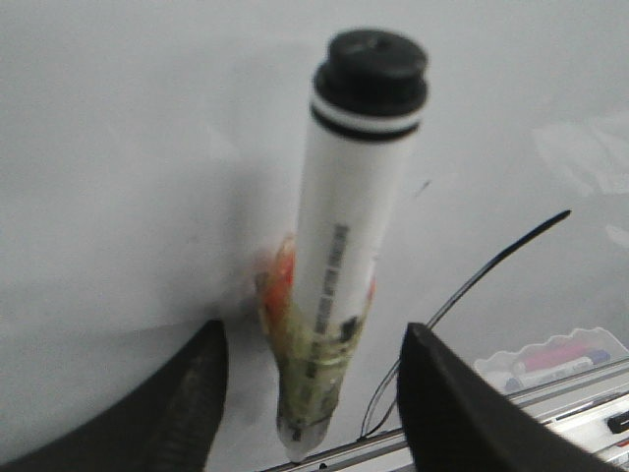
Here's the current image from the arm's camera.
**Should the gripper move up or down in the image if it needs to get closer to the black cap at <371, 71>?**
up

**Where the marker at <370, 90> currently is, that's where the black cap at <371, 71> should go; what's the move in the camera's left/right, up/down and forward/back directions? Answer in cm.**
left by 0.0; down by 0.2; forward by 0.1

